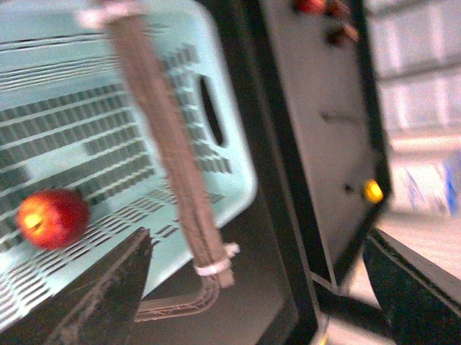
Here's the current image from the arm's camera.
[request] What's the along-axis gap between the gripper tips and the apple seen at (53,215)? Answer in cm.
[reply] approx. 21 centimetres
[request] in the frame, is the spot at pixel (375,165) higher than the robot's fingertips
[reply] yes
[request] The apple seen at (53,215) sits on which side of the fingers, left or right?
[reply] left
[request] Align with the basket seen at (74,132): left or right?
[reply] left
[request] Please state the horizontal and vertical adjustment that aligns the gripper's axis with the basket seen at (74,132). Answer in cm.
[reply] left 24 centimetres and down 9 centimetres
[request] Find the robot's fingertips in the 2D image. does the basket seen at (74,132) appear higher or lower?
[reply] higher
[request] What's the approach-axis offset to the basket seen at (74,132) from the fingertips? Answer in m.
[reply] approx. 0.33 metres
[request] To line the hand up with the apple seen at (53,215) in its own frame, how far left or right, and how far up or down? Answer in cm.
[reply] left 23 centimetres and down 16 centimetres
